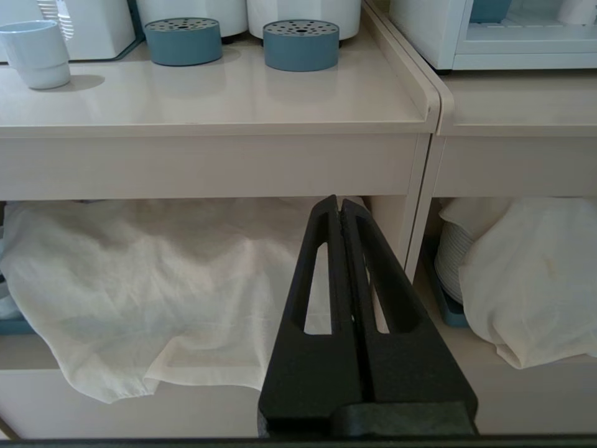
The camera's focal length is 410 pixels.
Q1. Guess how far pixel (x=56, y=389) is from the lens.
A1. 81.6 cm, roughly.

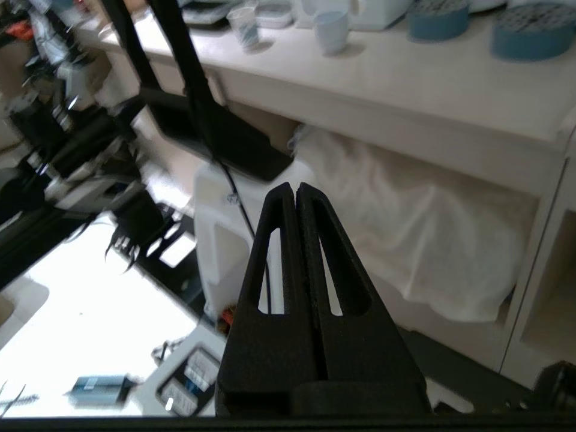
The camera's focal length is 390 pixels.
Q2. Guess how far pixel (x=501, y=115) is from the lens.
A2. 58.0 cm, roughly.

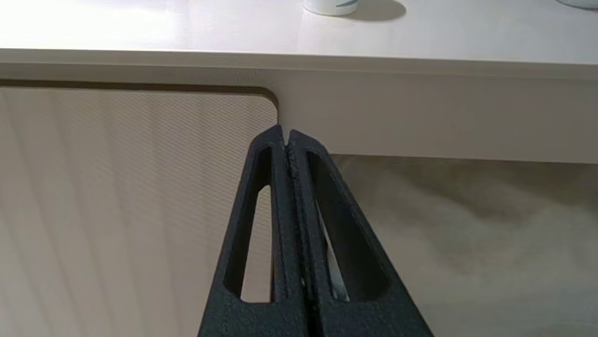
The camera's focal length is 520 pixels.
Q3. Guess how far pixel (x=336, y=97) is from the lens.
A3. 46.6 cm, roughly.

